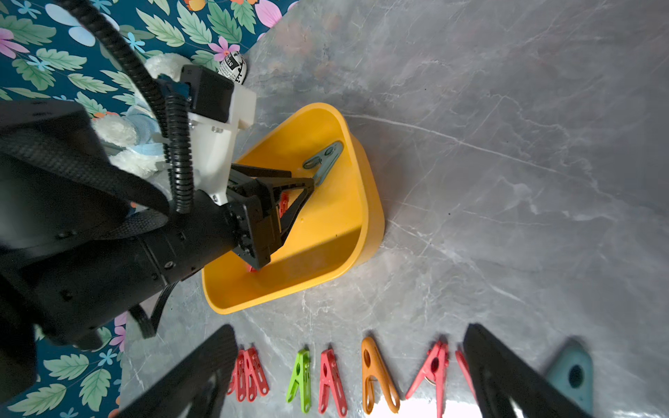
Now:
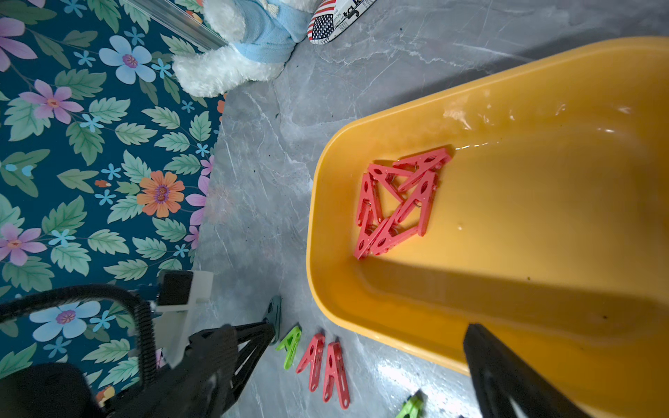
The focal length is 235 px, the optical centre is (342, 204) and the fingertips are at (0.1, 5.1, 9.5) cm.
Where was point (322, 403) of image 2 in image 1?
[249, 404]
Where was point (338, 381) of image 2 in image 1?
[255, 377]
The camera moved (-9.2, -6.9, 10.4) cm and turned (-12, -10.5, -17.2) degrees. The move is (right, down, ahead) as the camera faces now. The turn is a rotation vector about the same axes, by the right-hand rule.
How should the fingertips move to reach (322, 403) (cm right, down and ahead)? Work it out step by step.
Match in image 1: (249, 404)
Lens distortion: small
Corrected for the turn = (249, 404) rotated by (12, 10.5, 17.2) degrees = (266, 300)
Shift in y = 300 - 403 = -103 px
Pixels from centre = 300 - 204 = 96 px
Depth = (focal length * move down - pixels from centre * move ahead) / shift = (235 * (-6.9) - 96 * 10.4) / (-103) = (-1621.5 - 998.4) / (-103) = -2619.9 / (-103) = 25.4 cm
Right of the camera: about -2.2 cm
Down from the camera: about 20.3 cm
From the fingertips = (right, down, depth) - fingertips = (-2.2, 20.3, 25.4) - (0.1, 5.1, 9.5) = (-2.3, 15.2, 15.9) cm
Between the fingers? no
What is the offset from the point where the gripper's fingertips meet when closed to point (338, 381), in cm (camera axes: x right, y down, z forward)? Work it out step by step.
Match in image 1: (255, 377)
Lens distortion: small
Corrected for the turn = (255, 377) rotated by (12, 10.5, 17.2) degrees = (275, 282)
Shift in y = 282 - 381 = -99 px
Pixels from centre = 282 - 204 = 78 px
Depth = (focal length * move down - pixels from centre * move ahead) / shift = (235 * (-6.9) - 78 * 10.4) / (-99) = (-1621.5 - 811.2) / (-99) = -2432.7 / (-99) = 24.6 cm
Right of the camera: about -0.5 cm
Down from the camera: about 17.5 cm
From the fingertips = (right, down, depth) - fingertips = (-0.5, 17.5, 24.6) - (0.1, 5.1, 9.5) = (-0.6, 12.4, 15.1) cm
Between the fingers? no
